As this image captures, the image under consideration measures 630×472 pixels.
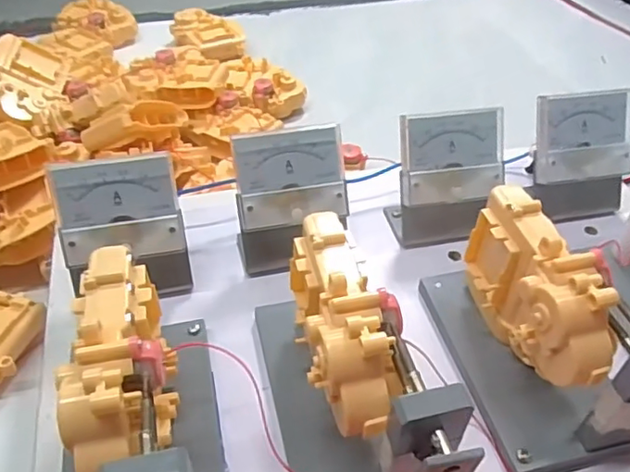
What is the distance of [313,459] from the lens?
0.858 feet

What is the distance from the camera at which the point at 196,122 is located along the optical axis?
1.735 feet

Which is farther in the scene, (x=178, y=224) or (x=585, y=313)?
(x=178, y=224)

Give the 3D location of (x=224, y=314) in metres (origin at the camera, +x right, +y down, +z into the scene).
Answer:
(-0.052, 0.045, 0.324)

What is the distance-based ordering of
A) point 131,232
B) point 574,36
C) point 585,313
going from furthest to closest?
point 574,36, point 131,232, point 585,313

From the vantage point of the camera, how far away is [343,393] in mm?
221

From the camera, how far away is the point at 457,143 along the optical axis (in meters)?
0.350

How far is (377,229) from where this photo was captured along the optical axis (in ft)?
1.242

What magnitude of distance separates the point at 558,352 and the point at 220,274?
0.636ft

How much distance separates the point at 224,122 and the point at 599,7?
23.72 inches

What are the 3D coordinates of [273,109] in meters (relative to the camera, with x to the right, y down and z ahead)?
(-0.042, -0.128, 0.573)

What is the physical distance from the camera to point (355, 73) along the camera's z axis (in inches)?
26.20

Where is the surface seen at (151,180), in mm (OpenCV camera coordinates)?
(-89, -31, 309)

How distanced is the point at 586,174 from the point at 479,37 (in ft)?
1.399

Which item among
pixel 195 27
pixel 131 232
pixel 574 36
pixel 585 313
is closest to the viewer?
pixel 585 313

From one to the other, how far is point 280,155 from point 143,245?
0.303 ft

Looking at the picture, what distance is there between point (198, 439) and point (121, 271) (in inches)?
3.50

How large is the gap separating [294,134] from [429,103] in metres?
0.343

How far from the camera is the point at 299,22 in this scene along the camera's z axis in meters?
0.758

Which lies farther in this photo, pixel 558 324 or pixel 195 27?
pixel 195 27

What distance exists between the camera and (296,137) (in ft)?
1.079

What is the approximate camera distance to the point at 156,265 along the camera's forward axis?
12.66 inches

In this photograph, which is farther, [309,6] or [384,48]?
[309,6]
